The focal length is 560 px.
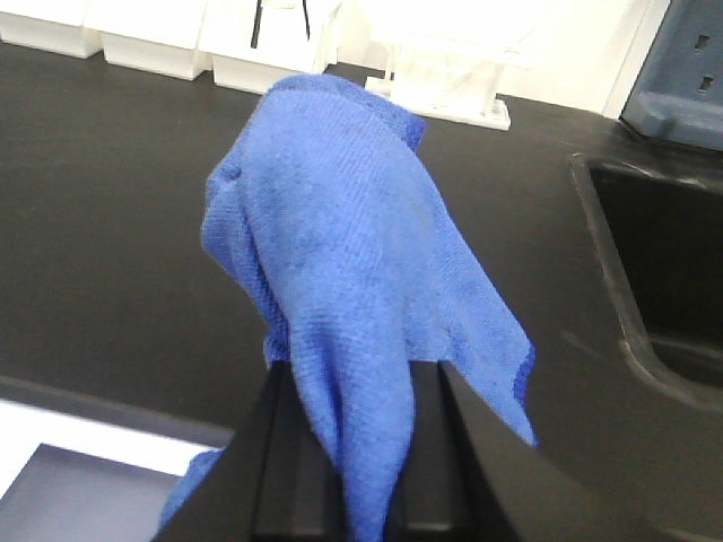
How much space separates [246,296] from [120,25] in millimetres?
506

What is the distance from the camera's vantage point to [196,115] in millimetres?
704

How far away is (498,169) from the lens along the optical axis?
708mm

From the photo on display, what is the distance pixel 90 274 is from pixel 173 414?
15.6cm

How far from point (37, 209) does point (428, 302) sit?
48.6 cm

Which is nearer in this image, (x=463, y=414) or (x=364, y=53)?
(x=463, y=414)

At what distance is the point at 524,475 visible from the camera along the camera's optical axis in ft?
0.25

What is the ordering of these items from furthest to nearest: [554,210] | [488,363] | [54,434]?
[554,210] → [54,434] → [488,363]

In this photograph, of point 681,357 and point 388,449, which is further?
point 681,357

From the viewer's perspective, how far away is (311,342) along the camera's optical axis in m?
0.10

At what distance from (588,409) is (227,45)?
613 millimetres

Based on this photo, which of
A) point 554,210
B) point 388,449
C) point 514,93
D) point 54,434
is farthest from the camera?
point 514,93

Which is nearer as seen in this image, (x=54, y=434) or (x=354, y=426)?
(x=354, y=426)

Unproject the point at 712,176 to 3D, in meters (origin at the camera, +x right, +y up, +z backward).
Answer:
(0.487, 0.105, -0.782)

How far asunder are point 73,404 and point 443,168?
1.572ft

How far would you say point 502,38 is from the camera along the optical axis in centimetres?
79.3

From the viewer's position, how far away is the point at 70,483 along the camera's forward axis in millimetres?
366

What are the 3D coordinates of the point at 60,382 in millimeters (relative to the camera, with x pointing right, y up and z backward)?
(-192, -84, -363)

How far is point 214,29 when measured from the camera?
752 millimetres

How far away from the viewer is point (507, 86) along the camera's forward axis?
934 mm

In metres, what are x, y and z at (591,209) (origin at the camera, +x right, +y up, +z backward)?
(0.268, 0.050, -0.654)

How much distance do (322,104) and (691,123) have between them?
2.804ft

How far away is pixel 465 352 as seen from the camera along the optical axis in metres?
0.15
